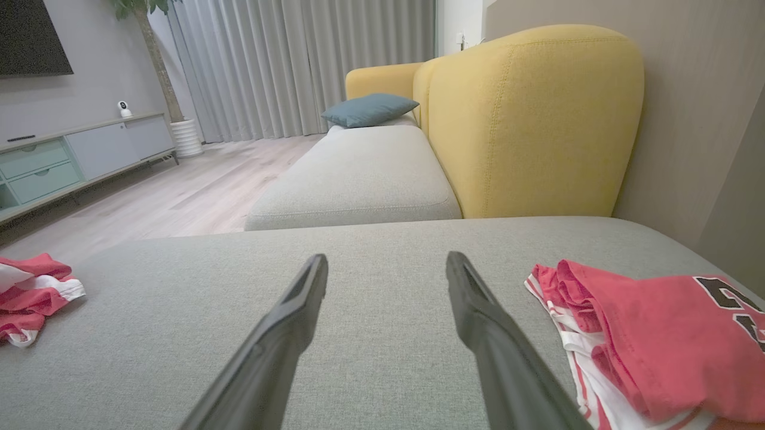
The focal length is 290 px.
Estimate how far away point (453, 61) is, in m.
0.99
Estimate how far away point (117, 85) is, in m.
2.57
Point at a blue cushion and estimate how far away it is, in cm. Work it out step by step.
Position in the image: (370, 109)
Endpoints: (330, 121), (410, 99)
Span in the image = sqrt((410 - 330)^2 + (121 - 99)^2) = 83 px
True span: about 50.8 cm
Depth = focal length * true span / span in the image = 290 * 50.8 / 83 = 177.5 cm
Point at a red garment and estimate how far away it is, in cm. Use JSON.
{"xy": [678, 357], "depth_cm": 21.3}
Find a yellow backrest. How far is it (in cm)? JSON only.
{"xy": [532, 106], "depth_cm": 53.3}
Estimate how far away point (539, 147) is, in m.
0.56
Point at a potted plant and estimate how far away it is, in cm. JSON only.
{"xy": [187, 148], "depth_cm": 310.1}
